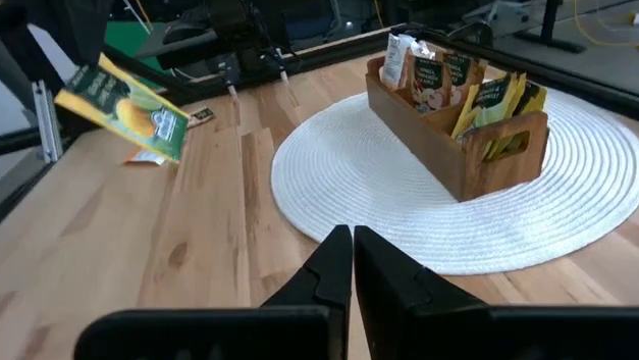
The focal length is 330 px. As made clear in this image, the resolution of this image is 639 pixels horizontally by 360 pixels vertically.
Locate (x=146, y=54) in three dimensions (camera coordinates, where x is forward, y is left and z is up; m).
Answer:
(0.861, 0.446, 0.323)

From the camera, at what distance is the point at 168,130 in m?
0.241

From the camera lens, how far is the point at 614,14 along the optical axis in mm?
2728

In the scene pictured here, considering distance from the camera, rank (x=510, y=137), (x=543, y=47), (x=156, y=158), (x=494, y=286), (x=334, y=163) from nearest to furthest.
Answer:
(x=494, y=286)
(x=510, y=137)
(x=334, y=163)
(x=156, y=158)
(x=543, y=47)

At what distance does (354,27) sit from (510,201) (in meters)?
3.275

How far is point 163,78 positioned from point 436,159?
0.557 meters

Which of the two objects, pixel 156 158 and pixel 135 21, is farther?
pixel 135 21

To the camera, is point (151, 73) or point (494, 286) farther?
point (151, 73)

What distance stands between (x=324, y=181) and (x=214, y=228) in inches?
4.75

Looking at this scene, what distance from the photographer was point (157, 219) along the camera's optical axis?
36.1 centimetres

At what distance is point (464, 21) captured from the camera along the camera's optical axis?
10.477 ft

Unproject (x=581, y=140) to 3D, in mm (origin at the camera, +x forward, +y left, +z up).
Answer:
(320, -256, 39)

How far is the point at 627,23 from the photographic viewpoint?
2.521 metres

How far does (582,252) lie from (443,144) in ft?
0.414

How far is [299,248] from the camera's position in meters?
0.282

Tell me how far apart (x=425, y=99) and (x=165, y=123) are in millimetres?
262

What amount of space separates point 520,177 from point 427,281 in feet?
0.856

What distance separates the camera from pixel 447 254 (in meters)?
0.245

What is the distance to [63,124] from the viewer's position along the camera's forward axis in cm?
62.4

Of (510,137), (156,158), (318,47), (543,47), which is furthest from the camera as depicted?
(543,47)

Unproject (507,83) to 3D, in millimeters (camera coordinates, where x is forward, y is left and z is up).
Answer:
(275, -157, 81)

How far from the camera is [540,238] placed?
0.783 ft

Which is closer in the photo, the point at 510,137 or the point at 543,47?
the point at 510,137
